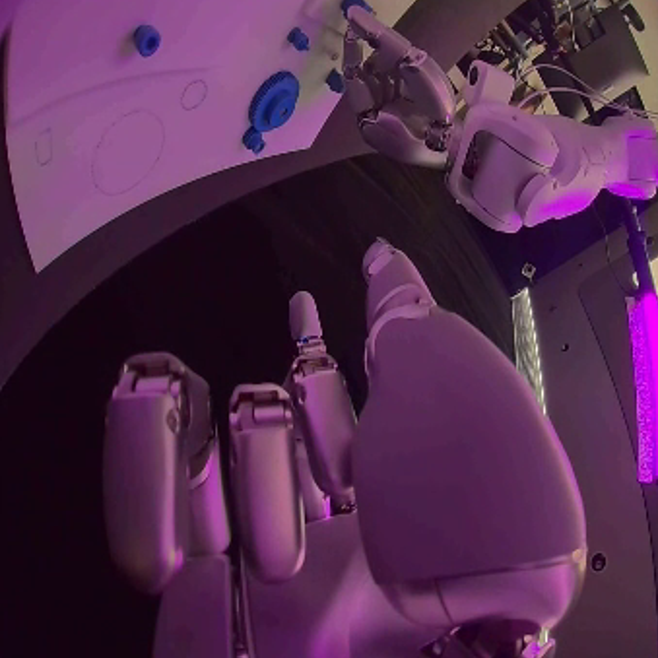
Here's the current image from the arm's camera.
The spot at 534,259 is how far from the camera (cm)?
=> 203 cm
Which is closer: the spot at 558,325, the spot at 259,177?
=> The spot at 259,177
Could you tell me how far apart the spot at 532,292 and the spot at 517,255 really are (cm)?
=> 34 cm
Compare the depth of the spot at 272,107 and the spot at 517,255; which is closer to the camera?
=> The spot at 272,107
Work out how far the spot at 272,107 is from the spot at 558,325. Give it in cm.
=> 237 cm
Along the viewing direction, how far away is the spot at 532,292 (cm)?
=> 207 cm
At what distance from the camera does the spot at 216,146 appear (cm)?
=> 25 cm
